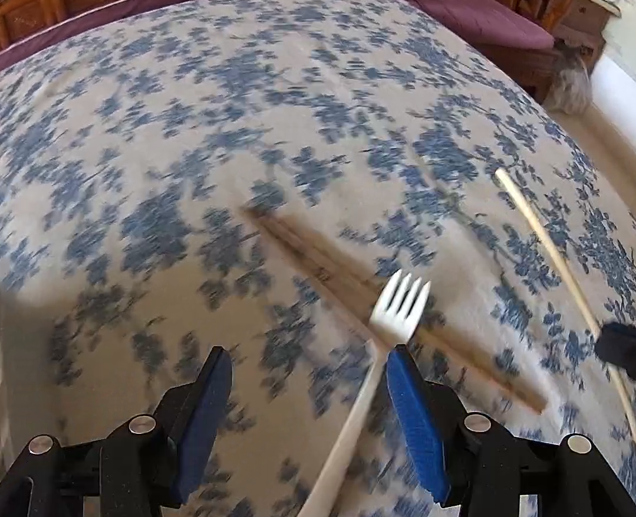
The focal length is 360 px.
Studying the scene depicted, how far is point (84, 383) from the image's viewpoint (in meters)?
0.167

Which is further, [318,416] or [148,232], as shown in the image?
[148,232]

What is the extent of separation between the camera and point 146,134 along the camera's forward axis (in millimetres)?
268

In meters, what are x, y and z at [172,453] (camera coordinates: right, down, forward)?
(-0.035, 0.048, 0.074)

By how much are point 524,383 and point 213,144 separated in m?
0.277

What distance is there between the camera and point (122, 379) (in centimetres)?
17.1

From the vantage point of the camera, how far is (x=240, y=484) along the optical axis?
151 millimetres

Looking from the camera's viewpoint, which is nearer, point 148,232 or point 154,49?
point 148,232

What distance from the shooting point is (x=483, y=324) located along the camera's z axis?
20.4 centimetres

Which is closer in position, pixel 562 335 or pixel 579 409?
pixel 579 409

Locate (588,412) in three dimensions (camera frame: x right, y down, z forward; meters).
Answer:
(0.180, 0.100, 0.174)

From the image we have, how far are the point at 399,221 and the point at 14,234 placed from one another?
0.968 feet

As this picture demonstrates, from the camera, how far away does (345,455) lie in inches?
6.30

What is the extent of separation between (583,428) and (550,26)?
49.05 inches

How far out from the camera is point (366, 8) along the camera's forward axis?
0.450m

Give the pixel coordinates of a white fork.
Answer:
(358, 411)

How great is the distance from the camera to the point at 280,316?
19.9cm

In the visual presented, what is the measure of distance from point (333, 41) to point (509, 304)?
1.134 feet
